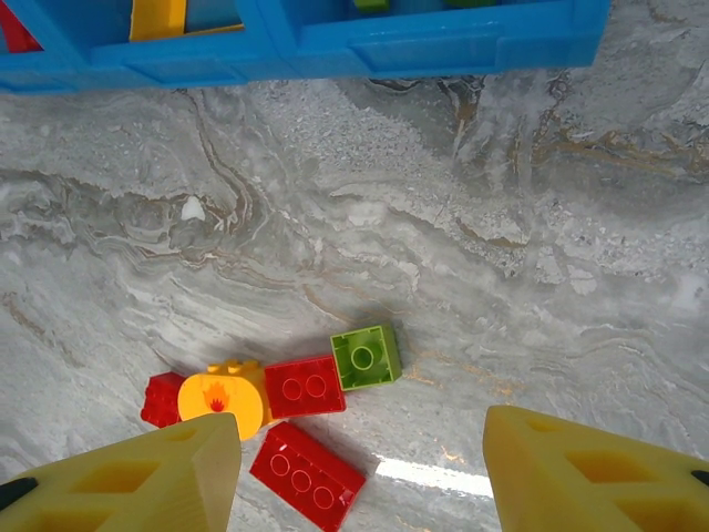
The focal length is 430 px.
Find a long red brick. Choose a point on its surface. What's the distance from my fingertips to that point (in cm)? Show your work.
Where the fingertips would meet: pixel (360, 430), depth ~ 9.3 cm
Long red brick: pixel (307, 476), depth ~ 25.0 cm
Forward = object depth - fingertip depth = 25.0 - 9.3 = 15.7 cm
Right of the fingertips ~ -2.9 cm
Down from the fingertips ~ 8.7 cm
Straight-line distance = sqrt(forward**2 + right**2 + down**2) = sqrt(15.7**2 + (-2.9)**2 + 8.7**2) = 18.2 cm
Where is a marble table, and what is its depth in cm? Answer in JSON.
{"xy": [532, 255], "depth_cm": 23.1}
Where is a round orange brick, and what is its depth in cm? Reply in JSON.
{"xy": [224, 400], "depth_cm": 26.1}
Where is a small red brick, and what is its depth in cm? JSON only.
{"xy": [162, 400], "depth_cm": 29.4}
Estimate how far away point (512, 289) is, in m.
0.23
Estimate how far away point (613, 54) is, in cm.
21.9
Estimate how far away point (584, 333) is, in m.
0.22
